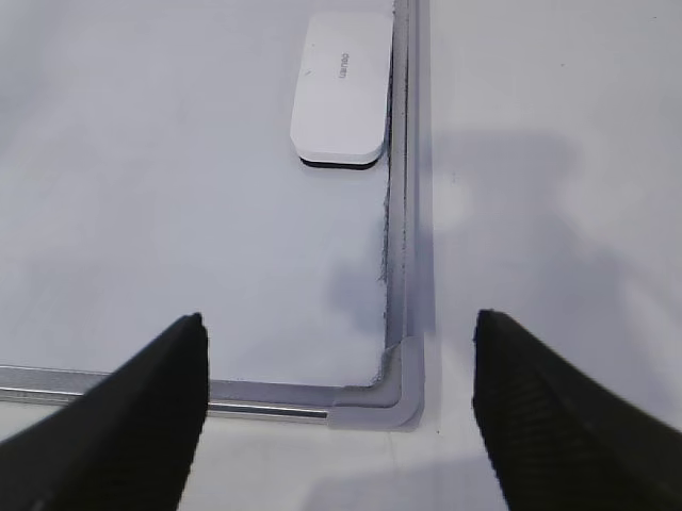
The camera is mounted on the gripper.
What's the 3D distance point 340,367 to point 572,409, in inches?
Approx. 8.5 in.

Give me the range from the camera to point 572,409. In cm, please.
Approx. 7.9 cm.

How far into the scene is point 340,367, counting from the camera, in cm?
Approx. 28.7 cm.

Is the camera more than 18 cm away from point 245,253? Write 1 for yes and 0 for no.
1

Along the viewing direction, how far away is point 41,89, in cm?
Approx. 39.7 cm.

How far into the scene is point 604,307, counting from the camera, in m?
Approx. 0.306 m.

